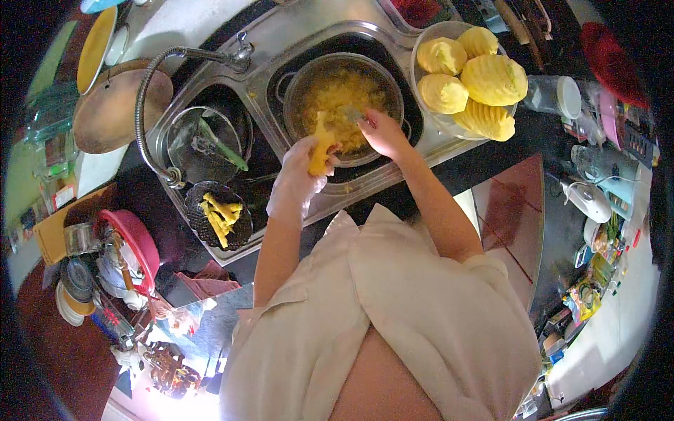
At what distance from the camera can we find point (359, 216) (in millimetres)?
475

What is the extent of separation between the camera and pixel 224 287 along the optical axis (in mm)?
640

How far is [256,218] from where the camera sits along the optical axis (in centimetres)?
52.1

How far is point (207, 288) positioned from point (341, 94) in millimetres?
760

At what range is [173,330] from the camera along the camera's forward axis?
3.388ft

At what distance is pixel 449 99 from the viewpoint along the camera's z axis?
250mm

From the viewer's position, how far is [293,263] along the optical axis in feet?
1.289

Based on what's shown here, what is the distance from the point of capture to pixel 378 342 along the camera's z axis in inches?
7.19

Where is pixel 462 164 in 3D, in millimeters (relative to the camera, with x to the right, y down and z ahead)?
(270, -109, 399)

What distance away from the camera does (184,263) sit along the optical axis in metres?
0.626

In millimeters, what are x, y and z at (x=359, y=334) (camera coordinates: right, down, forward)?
(23, 119, 192)

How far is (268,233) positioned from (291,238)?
0.140 feet

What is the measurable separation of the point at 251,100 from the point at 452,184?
475 millimetres

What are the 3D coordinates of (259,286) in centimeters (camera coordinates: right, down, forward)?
(-14.4, 13.4, 37.2)

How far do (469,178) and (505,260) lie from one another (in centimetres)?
64.8

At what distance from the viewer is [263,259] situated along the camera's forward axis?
377mm
